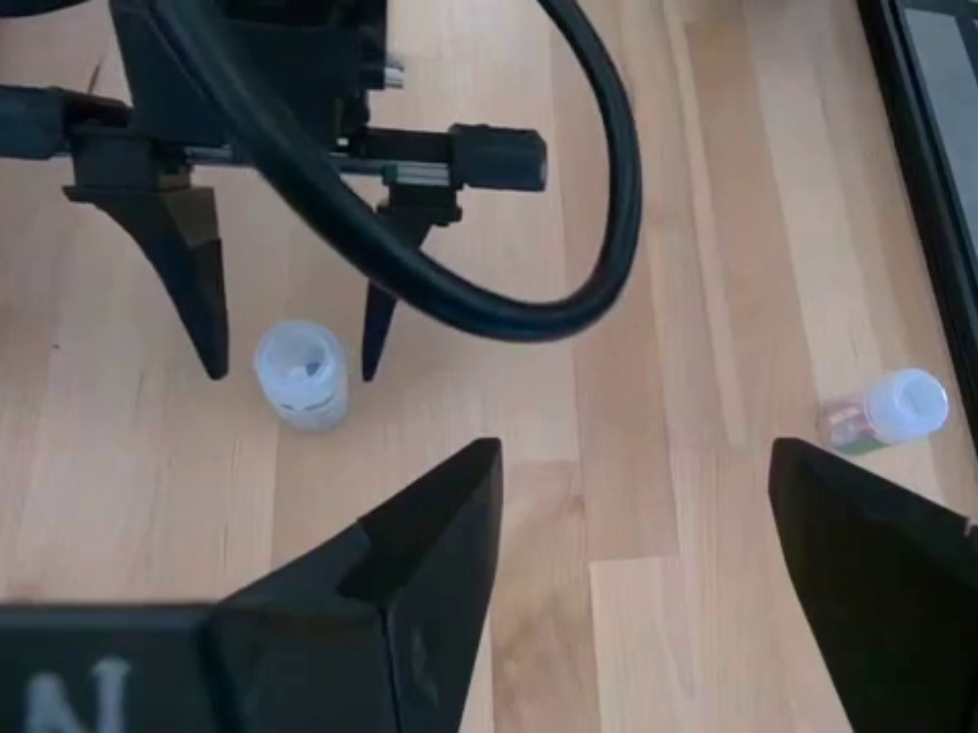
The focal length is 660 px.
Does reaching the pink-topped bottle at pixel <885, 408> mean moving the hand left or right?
right
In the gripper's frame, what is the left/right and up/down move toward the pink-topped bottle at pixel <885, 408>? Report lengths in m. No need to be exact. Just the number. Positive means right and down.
0.14, 0.08
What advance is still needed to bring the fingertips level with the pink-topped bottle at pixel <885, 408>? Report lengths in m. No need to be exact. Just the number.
0.20
